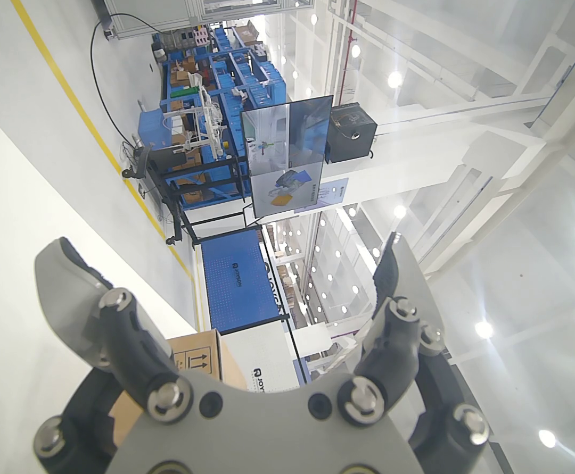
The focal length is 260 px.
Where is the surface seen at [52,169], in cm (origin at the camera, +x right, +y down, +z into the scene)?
(-115.7, -32.9, 111.7)

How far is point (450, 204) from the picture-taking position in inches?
190.02

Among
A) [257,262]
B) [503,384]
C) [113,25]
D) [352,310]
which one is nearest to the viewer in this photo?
[113,25]

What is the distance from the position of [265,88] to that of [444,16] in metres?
2.990

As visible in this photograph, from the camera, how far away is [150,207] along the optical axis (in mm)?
2379

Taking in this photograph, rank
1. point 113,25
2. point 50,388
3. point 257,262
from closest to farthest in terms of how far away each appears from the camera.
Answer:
point 50,388 < point 113,25 < point 257,262

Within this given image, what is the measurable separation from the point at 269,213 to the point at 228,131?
121.3 centimetres

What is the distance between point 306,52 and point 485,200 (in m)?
4.306

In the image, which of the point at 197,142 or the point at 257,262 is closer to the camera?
the point at 197,142

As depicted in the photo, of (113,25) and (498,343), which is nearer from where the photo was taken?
(113,25)

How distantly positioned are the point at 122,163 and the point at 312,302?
5321mm

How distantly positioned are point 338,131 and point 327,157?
0.381 meters

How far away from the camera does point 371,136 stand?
11.541 ft

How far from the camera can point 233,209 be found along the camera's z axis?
11.708ft

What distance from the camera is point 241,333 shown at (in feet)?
10.319

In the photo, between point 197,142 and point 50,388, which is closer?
point 50,388

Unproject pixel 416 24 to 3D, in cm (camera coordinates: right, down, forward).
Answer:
(209.2, -340.7, 391.2)

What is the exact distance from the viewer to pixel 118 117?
6.727ft

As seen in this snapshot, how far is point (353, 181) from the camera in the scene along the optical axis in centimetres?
383.7

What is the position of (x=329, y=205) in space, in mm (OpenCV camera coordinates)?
(660, -499, 4096)

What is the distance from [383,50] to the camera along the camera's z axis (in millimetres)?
4273

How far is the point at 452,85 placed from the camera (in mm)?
4034

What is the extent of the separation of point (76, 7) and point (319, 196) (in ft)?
10.702
